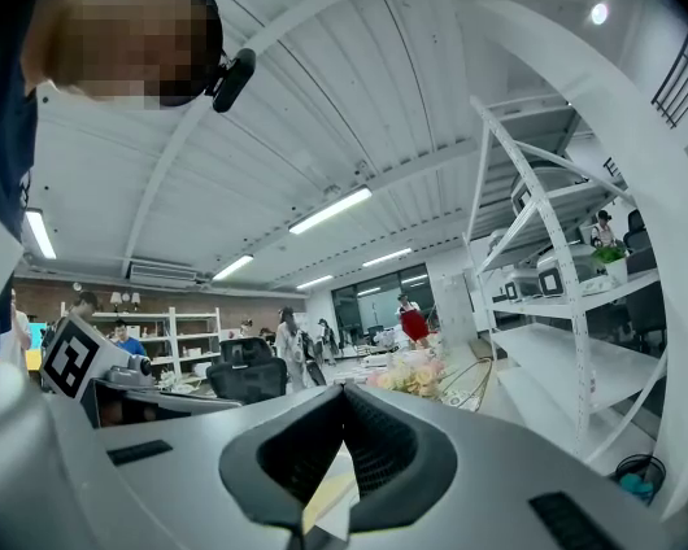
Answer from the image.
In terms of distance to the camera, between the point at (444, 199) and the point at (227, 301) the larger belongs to the point at (227, 301).
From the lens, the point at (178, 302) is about 3.59 meters away.
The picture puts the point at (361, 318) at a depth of 4.67 meters.
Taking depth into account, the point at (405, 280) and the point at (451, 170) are 2.76 meters apart.
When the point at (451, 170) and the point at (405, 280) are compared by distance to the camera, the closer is the point at (451, 170).
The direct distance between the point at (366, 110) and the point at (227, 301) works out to 4.86 meters.
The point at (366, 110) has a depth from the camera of 1.52 meters.
